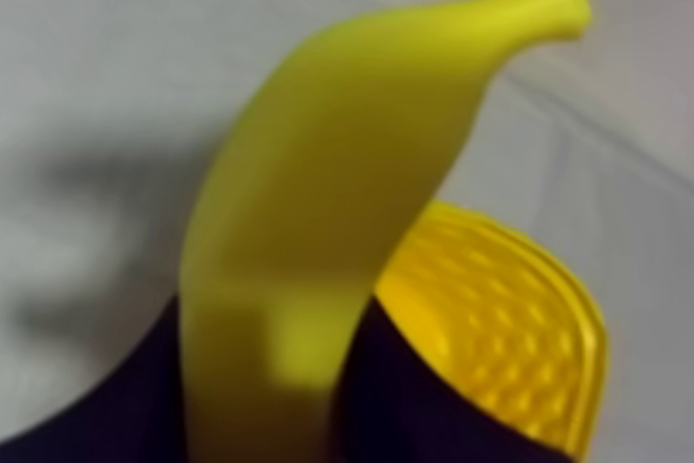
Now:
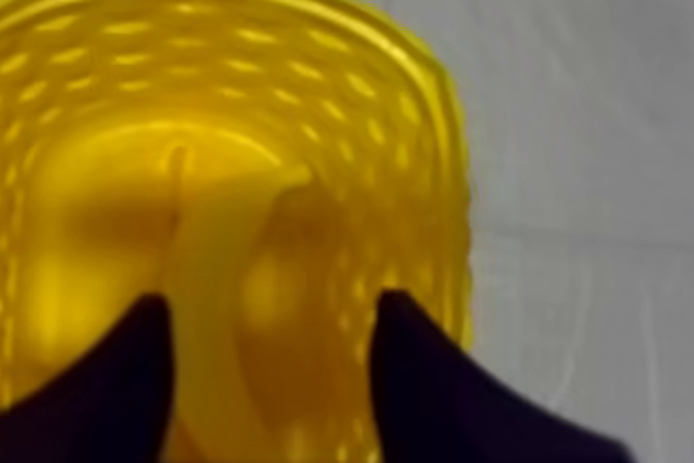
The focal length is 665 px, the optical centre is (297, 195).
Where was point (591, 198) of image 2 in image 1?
[642, 392]
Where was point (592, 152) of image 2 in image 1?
[654, 356]
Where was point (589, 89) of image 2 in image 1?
[666, 303]
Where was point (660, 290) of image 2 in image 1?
out of view
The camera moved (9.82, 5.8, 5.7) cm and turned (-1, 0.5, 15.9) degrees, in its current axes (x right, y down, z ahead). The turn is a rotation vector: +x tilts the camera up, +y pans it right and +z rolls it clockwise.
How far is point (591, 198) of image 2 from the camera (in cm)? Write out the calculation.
Same point in image 1: (642, 392)
Lens distortion: too large to triangulate
Depth by eye ≈ 34.6 cm
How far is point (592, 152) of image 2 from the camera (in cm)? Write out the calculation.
Same point in image 1: (654, 356)
Lens distortion: too large to triangulate
Depth by eye ≈ 35.4 cm
